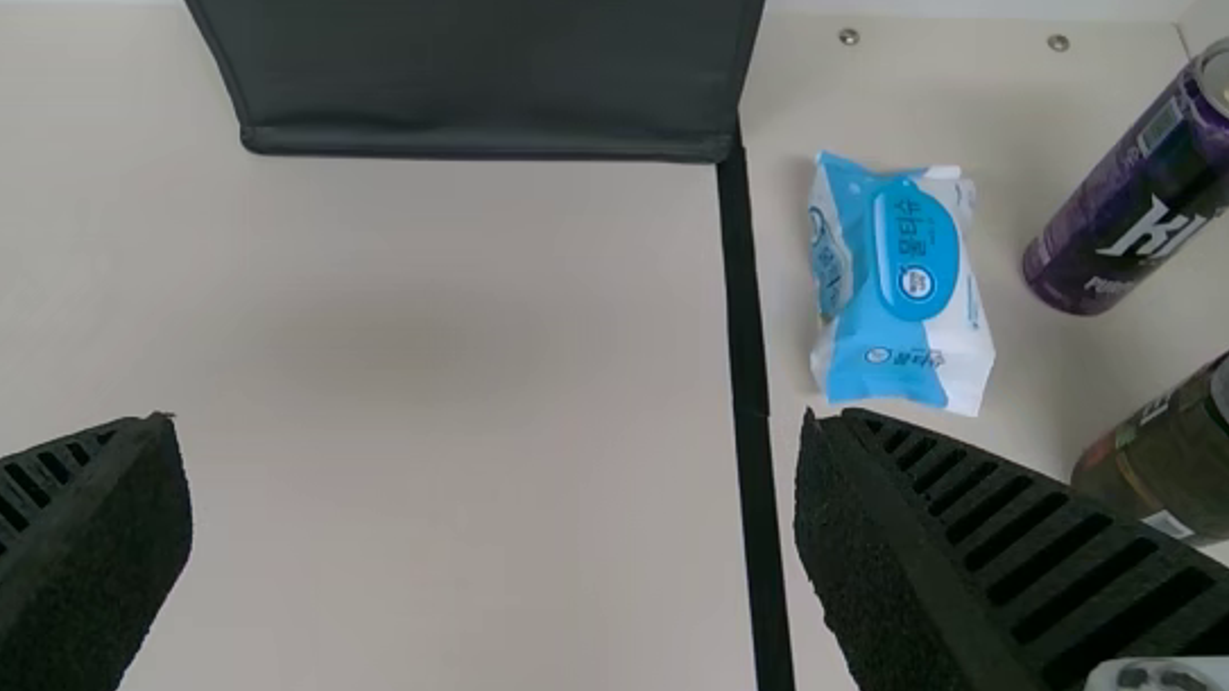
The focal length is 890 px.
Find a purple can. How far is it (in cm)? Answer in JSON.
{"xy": [1200, 148], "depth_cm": 38.7}
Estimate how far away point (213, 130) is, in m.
0.55
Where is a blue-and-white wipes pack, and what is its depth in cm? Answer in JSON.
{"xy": [904, 325], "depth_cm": 44.0}
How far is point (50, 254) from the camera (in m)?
0.51
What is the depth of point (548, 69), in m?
0.49
